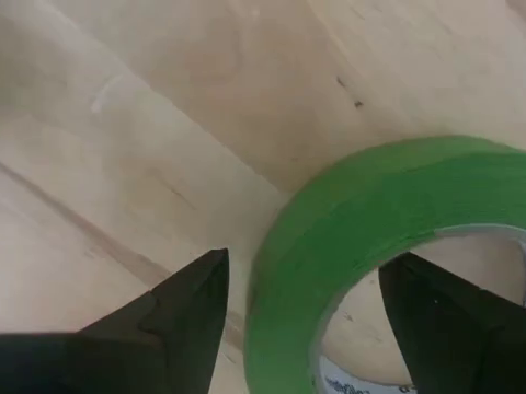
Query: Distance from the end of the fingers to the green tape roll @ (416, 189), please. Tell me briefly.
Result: About 4.0 cm straight-line.
